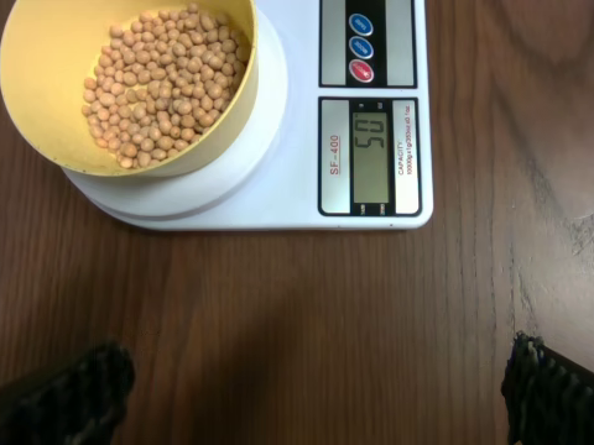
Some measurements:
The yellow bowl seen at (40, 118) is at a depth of 19 cm.
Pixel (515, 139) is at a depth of 22 cm.
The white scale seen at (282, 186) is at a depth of 22 cm.
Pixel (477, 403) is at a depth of 20 cm.
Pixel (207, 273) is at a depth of 23 cm.
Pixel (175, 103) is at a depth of 20 cm.
